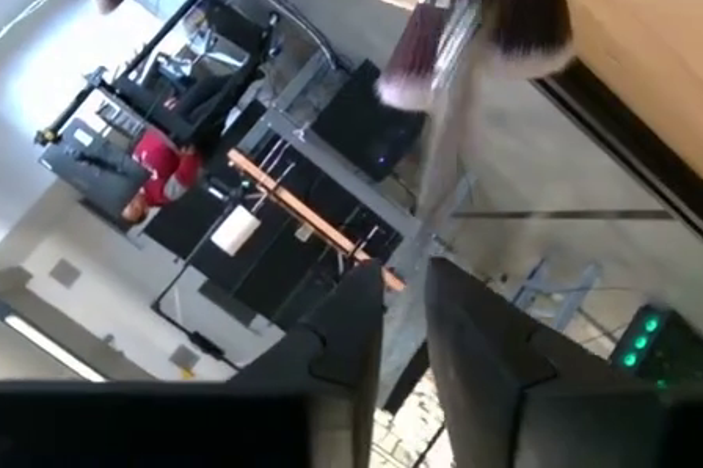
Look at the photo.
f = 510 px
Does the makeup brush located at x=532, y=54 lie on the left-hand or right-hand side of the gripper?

right

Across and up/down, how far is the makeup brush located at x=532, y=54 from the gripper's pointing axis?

28 millimetres to the right, 45 millimetres up

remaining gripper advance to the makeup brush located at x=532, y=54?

19 millimetres

